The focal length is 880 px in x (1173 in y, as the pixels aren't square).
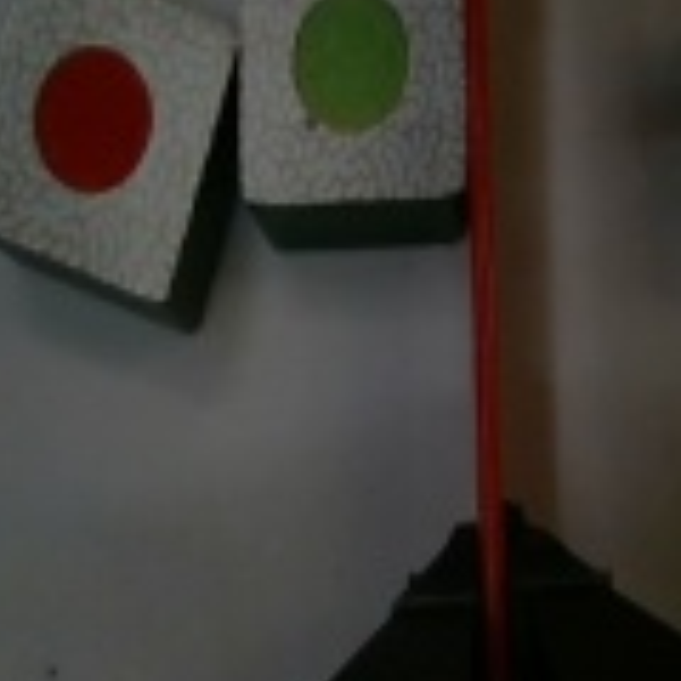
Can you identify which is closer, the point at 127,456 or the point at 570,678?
the point at 570,678

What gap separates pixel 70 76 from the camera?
150 mm

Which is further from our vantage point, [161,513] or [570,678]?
[161,513]

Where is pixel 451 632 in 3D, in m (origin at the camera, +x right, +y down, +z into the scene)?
(0.013, 0.026, 0.103)

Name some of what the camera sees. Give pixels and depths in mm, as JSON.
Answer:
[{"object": "white cutting board", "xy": [76, 632], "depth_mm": 155}]

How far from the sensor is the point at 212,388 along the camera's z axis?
0.519 ft

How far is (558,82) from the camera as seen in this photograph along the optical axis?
0.524 feet

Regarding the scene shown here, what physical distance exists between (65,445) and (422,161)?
0.073m

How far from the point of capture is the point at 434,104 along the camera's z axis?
139 millimetres

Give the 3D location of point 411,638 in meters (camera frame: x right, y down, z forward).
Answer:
(0.008, 0.027, 0.102)

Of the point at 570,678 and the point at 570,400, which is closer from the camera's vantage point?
the point at 570,678

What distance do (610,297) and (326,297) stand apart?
51mm

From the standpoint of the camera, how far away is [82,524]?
0.158m

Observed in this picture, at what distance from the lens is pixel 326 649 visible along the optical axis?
150 millimetres

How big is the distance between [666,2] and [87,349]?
11.4 cm

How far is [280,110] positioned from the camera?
0.142 m

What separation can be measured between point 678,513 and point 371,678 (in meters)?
0.077

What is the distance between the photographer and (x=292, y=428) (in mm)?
156
